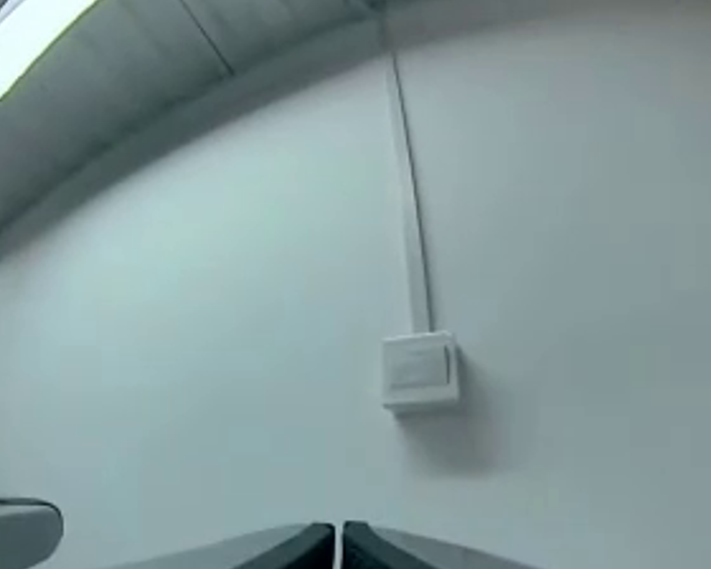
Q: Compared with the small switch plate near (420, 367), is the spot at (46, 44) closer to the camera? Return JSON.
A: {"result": false}
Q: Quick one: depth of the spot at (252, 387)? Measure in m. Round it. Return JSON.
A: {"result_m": 0.55}
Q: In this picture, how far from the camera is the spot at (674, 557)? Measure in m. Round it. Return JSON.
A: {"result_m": 0.25}
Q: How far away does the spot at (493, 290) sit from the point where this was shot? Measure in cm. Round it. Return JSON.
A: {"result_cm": 48}
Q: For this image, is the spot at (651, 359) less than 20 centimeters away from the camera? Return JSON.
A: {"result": false}
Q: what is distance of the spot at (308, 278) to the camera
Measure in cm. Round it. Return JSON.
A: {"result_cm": 61}
